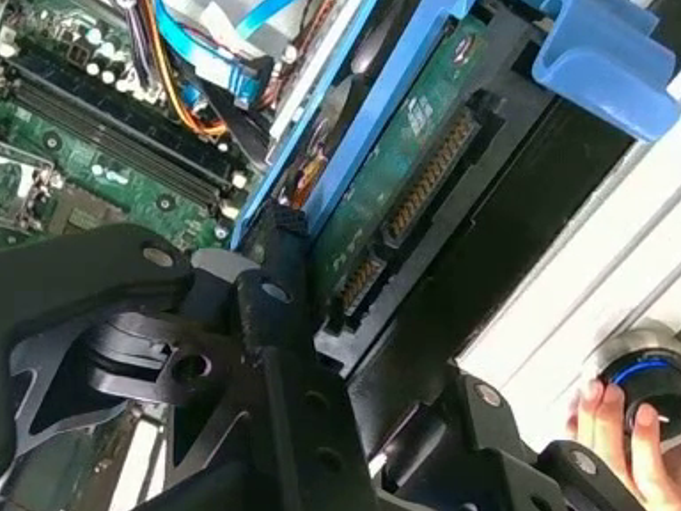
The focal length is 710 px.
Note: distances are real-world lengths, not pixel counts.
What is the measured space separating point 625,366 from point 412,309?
402 millimetres

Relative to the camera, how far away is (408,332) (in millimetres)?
134

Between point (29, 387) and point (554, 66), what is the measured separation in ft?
0.287

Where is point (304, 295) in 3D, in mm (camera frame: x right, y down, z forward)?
(-7, 7, 127)

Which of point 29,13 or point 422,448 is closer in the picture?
point 422,448

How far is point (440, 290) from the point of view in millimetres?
132

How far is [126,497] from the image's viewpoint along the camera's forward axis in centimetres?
44.3

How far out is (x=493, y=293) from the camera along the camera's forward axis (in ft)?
0.431

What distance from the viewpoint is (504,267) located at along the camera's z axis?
0.130 m

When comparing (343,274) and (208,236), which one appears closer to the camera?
(343,274)

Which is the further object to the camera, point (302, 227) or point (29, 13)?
point (29, 13)

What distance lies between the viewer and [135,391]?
0.341 feet

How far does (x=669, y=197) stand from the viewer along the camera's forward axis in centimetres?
45.8

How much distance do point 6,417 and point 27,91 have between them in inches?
14.33

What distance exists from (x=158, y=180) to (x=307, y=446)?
36.2 centimetres

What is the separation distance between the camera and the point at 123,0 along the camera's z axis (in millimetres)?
325

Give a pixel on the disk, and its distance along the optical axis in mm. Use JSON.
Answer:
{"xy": [422, 160], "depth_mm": 127}

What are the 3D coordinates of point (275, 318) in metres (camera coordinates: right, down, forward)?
(-0.011, 0.010, 0.114)
